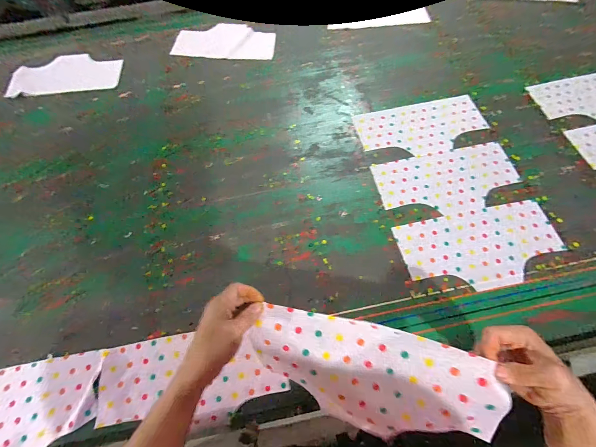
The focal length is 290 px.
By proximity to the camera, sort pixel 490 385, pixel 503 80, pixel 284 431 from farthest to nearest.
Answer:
pixel 503 80, pixel 284 431, pixel 490 385

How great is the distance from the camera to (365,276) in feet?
1.937

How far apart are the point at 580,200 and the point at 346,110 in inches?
22.41

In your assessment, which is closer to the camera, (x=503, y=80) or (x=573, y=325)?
(x=573, y=325)

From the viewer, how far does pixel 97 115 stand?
2.664ft

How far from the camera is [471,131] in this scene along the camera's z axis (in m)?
0.739

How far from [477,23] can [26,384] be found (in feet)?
4.761

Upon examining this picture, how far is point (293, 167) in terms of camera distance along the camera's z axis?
0.715 m

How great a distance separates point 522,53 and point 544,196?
47.2 centimetres

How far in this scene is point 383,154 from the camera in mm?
717

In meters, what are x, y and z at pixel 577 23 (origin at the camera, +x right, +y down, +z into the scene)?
(0.861, -0.616, 0.899)

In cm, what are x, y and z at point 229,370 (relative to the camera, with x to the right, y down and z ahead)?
(-12.1, 26.0, 51.5)

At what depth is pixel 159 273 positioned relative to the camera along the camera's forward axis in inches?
23.89

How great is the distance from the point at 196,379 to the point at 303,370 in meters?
0.146

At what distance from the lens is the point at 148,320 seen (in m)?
0.563

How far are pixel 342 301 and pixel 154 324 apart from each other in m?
0.363

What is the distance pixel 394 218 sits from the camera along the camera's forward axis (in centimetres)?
64.0

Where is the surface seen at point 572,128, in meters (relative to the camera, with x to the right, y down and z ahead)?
(0.686, -0.238, 0.729)

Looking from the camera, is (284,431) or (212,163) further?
(212,163)

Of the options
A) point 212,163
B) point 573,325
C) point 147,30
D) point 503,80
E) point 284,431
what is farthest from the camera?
point 147,30

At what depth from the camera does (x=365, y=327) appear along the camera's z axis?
0.391m

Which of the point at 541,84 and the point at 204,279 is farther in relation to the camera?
the point at 541,84

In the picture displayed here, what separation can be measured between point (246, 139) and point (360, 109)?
31.7 cm
